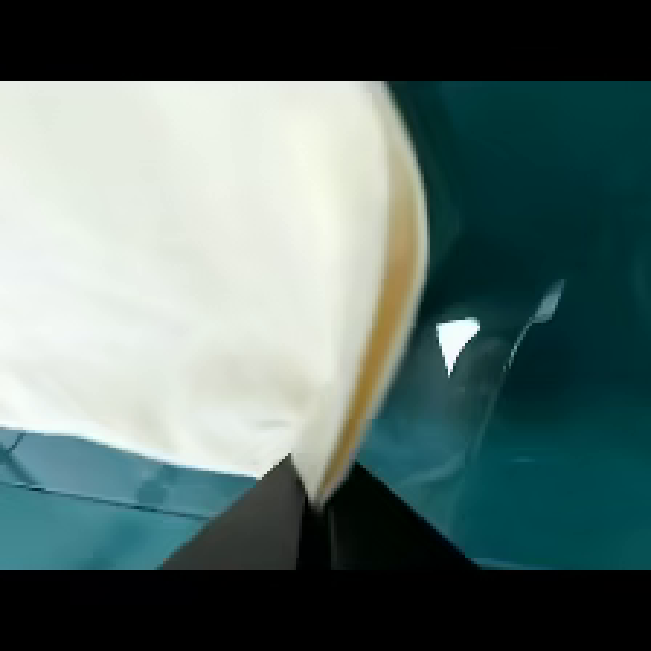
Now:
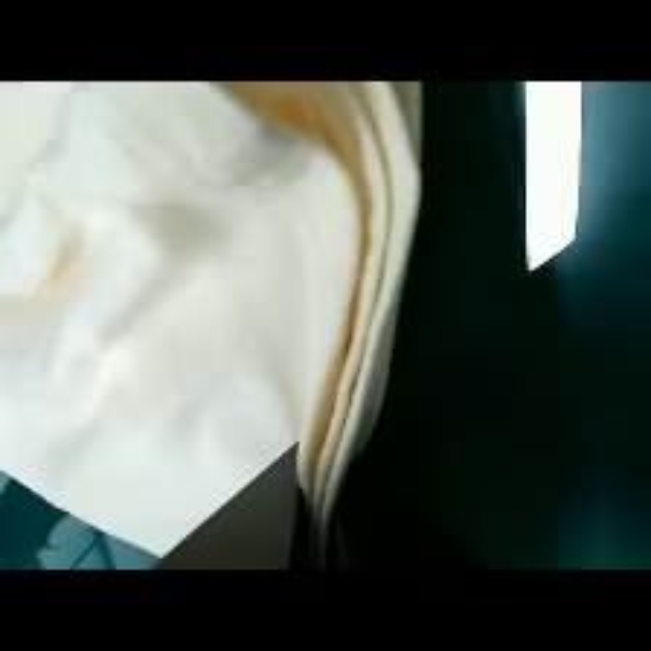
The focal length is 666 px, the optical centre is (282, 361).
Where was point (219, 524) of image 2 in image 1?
on the gripper
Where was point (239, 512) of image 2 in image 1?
on the gripper
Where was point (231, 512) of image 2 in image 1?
on the gripper
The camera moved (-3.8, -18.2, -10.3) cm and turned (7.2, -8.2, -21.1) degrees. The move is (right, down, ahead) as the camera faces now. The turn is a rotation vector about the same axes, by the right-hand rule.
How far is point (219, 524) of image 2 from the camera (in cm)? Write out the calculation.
Match in image 1: it moves with the camera, so can't triangulate
Depth by eye ≈ 11.9 cm
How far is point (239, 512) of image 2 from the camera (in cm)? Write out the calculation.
Match in image 1: it moves with the camera, so can't triangulate
Depth by eye ≈ 12.4 cm
